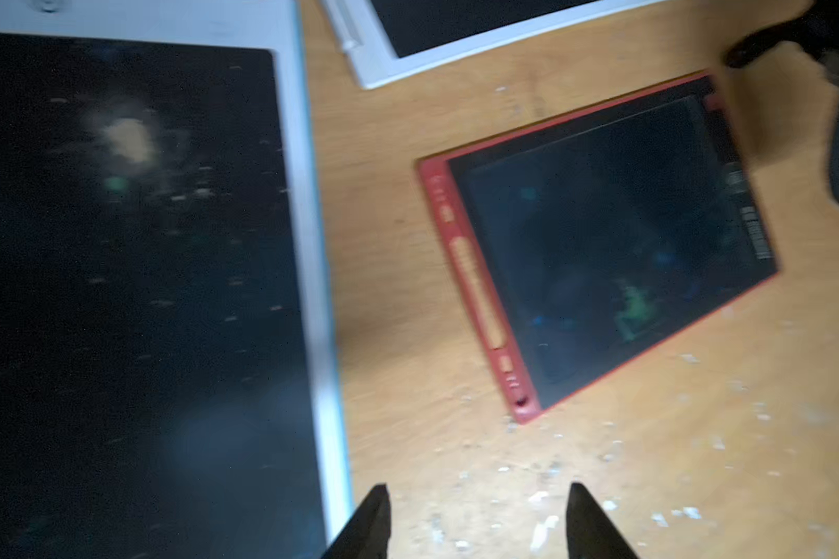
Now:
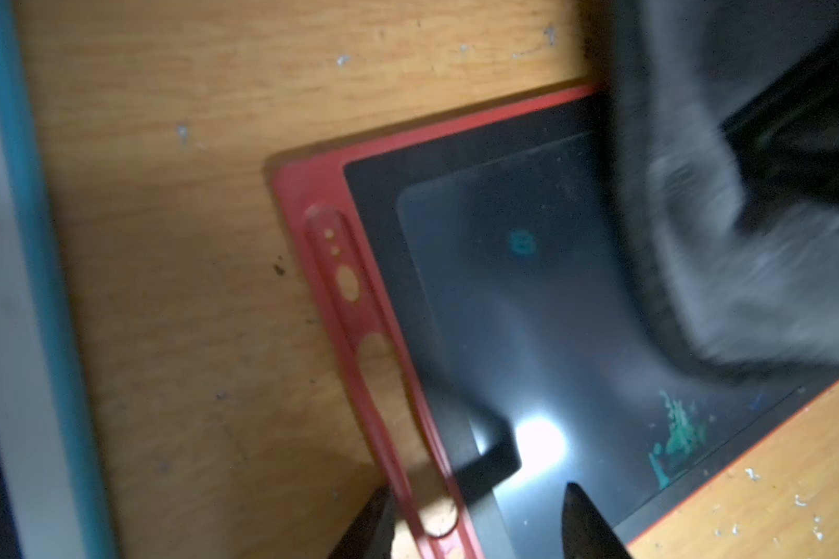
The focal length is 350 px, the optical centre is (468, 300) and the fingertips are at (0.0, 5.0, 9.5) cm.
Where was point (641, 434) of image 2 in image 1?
[608, 305]
